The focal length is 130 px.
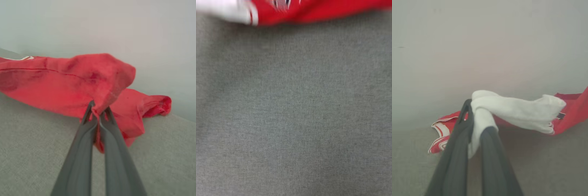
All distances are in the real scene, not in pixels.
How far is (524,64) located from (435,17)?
0.341m

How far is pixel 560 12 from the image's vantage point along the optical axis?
451 mm

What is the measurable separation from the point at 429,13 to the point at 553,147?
0.454m

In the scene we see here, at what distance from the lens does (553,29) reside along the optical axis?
1.566ft

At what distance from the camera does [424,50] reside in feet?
1.228

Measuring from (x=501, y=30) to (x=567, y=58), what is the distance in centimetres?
32.7

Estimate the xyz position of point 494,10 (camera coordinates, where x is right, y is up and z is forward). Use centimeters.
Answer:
(1.5, 25.8, 38.3)

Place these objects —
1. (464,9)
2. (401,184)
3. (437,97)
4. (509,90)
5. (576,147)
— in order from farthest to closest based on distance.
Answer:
(509,90) → (437,97) → (464,9) → (576,147) → (401,184)

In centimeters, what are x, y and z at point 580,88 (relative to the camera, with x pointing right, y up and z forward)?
(45.4, 4.8, 69.2)

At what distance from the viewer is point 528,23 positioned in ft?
1.430

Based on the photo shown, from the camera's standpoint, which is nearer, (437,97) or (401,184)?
(401,184)

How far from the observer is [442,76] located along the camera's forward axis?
432 mm

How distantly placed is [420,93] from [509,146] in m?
0.336

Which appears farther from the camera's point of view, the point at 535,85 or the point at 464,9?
the point at 535,85

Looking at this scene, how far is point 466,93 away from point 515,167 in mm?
313

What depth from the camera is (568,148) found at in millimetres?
306

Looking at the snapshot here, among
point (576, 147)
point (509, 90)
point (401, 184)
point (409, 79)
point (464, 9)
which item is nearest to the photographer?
point (401, 184)

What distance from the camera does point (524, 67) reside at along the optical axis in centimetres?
52.0

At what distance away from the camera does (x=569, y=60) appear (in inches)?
22.67

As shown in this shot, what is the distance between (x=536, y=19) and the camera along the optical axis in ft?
1.440

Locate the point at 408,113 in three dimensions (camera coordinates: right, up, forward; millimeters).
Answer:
(-298, -59, 462)

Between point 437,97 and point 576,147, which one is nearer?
point 576,147

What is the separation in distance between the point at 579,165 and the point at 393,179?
0.348 meters
